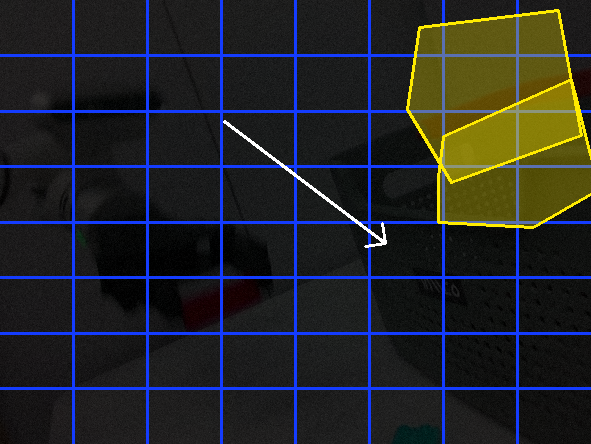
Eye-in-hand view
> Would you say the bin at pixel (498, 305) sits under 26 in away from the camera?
Yes
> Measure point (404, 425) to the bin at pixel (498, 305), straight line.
In the real scene, point (404, 425) and the bin at pixel (498, 305) are separated by 5.2 in, point to point.
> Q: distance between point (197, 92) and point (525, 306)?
Measured point to point, point (197, 92) and point (525, 306) are 23.7 in apart.
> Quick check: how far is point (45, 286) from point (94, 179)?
The distance of point (45, 286) from point (94, 179) is about 14.7 in.
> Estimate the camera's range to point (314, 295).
The distance between the camera and point (314, 295) comes out to 30.2 in.
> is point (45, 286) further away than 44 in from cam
No
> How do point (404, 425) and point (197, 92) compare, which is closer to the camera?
Of point (404, 425) and point (197, 92), nearest the camera position is point (404, 425).
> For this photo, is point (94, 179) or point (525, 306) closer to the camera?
Comparing point (94, 179) and point (525, 306), the smaller distance from the camera belongs to point (525, 306).
